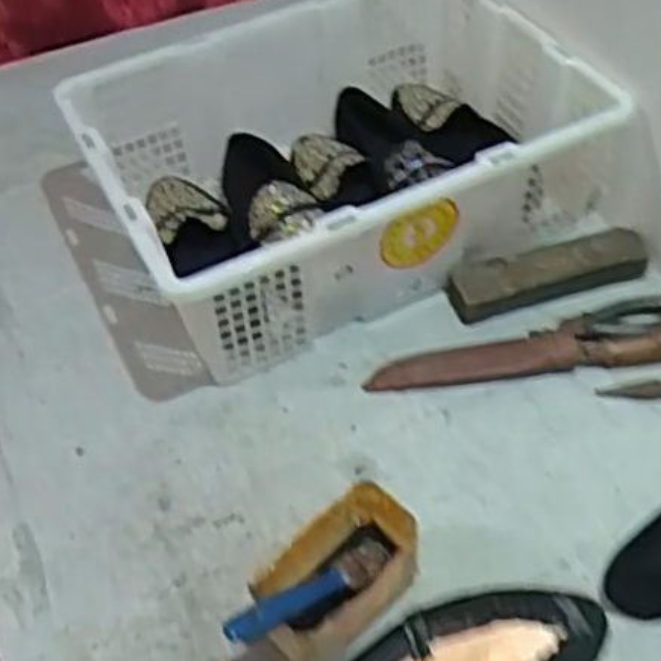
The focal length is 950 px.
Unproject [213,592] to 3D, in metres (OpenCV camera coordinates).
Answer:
(-0.091, 0.202, 0.753)

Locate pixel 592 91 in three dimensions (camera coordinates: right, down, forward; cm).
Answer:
(25.8, -23.5, 91.6)

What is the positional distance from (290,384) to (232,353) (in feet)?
0.21

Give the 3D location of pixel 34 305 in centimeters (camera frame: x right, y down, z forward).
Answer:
(-29.3, -2.5, 95.3)

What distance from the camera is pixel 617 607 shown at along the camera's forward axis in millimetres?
724

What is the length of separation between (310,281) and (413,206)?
0.11m

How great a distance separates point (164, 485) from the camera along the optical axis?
31.97 inches

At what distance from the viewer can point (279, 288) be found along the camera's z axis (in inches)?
31.97

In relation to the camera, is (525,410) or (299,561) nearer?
(299,561)

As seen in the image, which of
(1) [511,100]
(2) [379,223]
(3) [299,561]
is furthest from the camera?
(1) [511,100]

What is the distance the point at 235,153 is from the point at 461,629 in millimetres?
640

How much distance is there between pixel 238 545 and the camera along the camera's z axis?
0.78m

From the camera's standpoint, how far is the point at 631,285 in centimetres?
91.2

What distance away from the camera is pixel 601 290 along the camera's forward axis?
3.004ft

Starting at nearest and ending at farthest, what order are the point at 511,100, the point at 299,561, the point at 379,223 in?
1. the point at 299,561
2. the point at 379,223
3. the point at 511,100

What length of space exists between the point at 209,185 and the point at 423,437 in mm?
398

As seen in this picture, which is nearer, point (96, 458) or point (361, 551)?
point (361, 551)

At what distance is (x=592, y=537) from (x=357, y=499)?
18.8 cm

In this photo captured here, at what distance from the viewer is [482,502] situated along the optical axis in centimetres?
79.0

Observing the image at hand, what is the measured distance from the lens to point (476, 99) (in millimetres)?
1070

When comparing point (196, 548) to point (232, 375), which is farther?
point (232, 375)

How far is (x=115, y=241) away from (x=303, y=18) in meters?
0.32

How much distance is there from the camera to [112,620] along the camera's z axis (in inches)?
29.07
